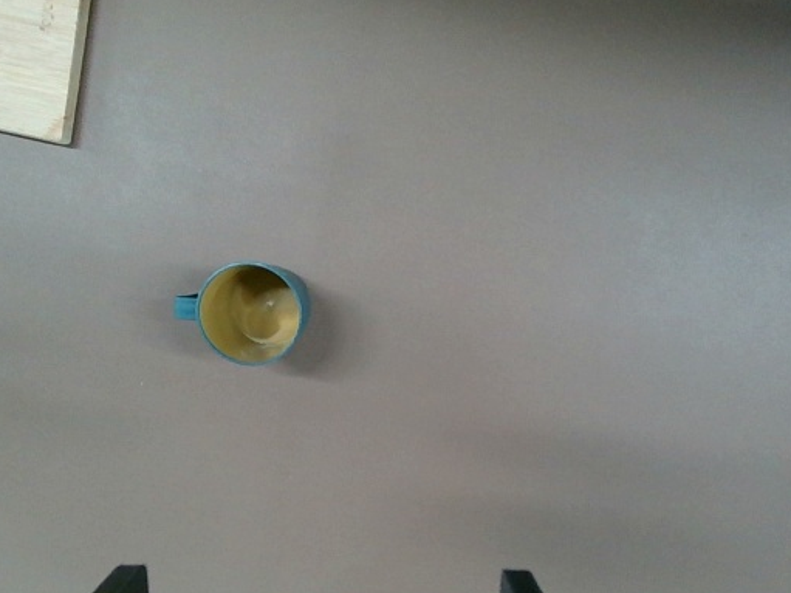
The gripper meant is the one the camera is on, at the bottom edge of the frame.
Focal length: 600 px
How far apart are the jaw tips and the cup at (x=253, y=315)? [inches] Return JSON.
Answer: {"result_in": 16.5}
